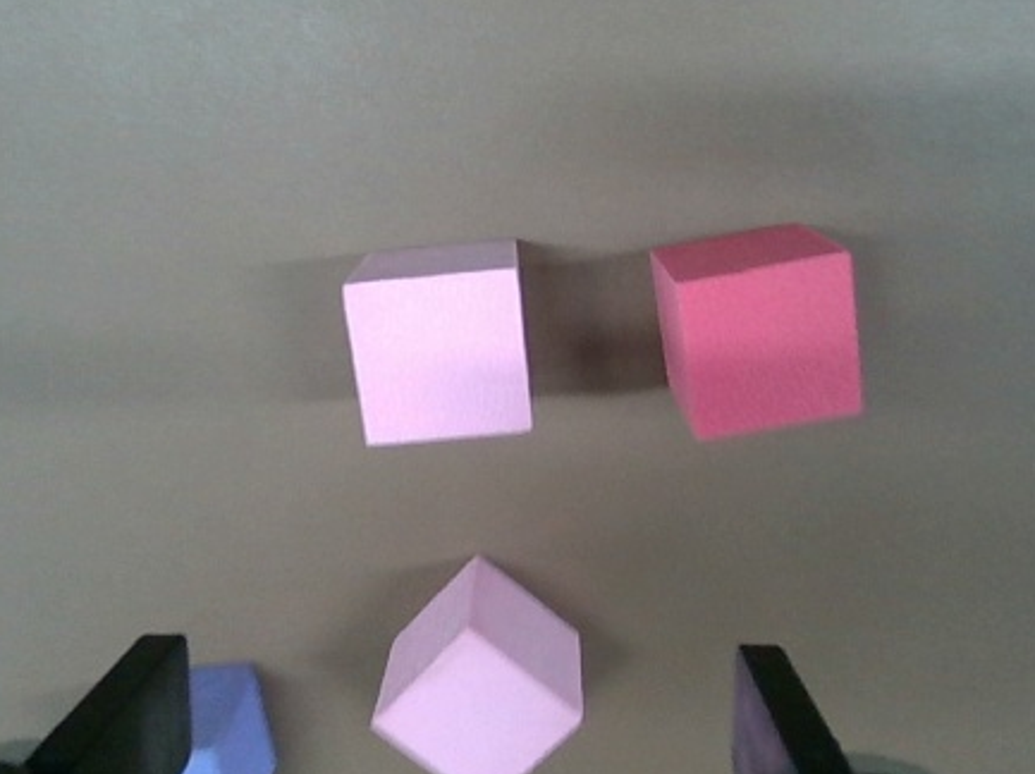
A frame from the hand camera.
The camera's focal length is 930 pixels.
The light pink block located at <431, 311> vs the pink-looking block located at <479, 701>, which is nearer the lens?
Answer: the light pink block
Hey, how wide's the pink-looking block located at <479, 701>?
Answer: 83 mm
